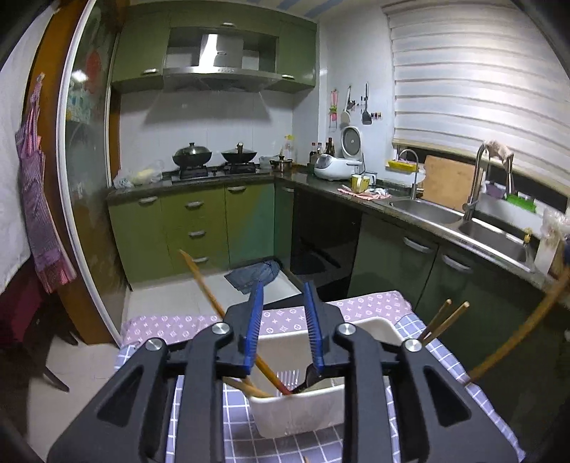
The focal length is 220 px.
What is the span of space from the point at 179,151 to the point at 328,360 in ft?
5.736

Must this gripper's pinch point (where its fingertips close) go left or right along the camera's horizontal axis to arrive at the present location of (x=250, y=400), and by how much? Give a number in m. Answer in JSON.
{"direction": "left", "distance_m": 0.022}

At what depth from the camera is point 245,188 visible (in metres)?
1.585

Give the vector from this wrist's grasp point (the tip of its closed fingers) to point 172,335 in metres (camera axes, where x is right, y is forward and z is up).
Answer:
(-0.203, 0.206, -0.152)

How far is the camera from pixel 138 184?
136.1cm

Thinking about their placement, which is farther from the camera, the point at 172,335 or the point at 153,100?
the point at 153,100

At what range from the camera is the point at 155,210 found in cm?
132.5

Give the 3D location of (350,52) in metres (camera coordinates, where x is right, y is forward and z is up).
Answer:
(0.574, 1.316, 1.538)

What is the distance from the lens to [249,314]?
9.3cm

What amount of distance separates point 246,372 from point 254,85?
2053mm

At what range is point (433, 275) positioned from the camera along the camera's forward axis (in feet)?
2.175

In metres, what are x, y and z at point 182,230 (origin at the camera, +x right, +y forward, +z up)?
(-0.727, 1.474, 0.025)

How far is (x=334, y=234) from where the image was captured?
116.8 centimetres

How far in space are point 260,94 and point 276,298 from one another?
6.198ft

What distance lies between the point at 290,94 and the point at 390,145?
4.150 feet

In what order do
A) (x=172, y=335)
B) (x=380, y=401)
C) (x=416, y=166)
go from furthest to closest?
1. (x=416, y=166)
2. (x=172, y=335)
3. (x=380, y=401)

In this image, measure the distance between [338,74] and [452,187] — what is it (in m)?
1.355

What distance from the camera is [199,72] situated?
1171 millimetres

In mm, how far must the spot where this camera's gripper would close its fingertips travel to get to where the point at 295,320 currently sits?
299

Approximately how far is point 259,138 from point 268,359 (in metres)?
2.133

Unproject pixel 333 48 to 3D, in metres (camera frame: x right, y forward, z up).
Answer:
(0.471, 1.436, 1.699)

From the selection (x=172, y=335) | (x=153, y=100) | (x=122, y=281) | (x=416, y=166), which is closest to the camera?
(x=172, y=335)

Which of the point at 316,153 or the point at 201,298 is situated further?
the point at 316,153

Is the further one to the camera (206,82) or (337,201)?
(206,82)

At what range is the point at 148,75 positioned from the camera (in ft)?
3.413

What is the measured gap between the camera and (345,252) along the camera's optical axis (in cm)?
111.8

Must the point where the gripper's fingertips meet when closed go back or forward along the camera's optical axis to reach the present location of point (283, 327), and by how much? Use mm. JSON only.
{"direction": "forward", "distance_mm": 251}
